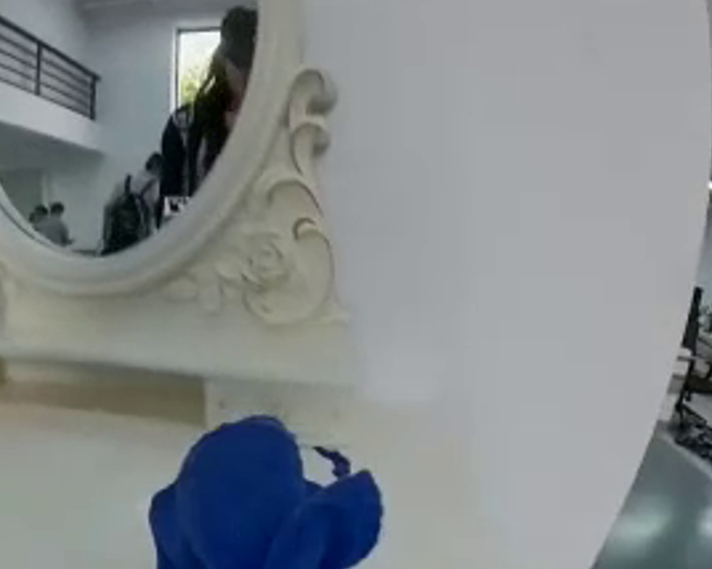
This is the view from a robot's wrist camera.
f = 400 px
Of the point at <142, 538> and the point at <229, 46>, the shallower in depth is the point at <142, 538>.
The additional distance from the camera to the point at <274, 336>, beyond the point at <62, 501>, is 24.7 centimetres.
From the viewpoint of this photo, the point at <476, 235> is 52.4 centimetres away.
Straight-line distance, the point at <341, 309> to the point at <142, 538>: 34.9 centimetres.
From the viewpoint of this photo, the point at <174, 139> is 49.9 centimetres away.
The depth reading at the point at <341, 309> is 51.3 centimetres.
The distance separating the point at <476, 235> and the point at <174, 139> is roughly 40.5 centimetres.
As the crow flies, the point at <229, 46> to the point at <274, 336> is 38.2 centimetres.
